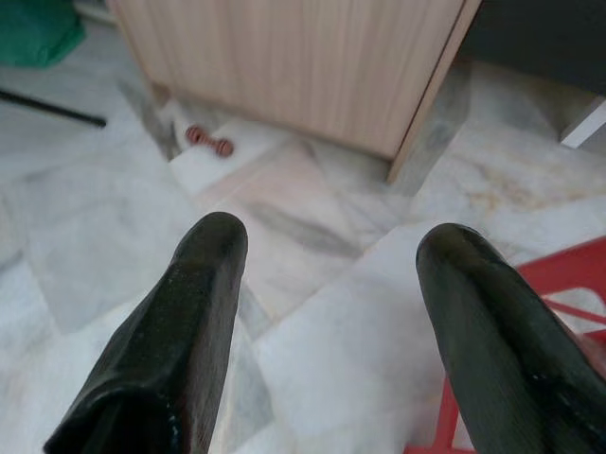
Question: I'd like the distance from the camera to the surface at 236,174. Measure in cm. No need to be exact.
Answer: It's 86 cm away.

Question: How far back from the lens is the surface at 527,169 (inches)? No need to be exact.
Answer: 35 in from the camera.

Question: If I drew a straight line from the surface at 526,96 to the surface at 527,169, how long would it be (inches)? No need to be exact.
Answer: 9 in or so.

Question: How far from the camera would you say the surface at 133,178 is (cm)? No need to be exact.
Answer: Estimated at 84 cm.

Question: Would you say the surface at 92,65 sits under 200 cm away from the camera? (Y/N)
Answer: Y

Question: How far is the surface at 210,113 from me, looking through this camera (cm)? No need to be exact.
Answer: 92 cm.

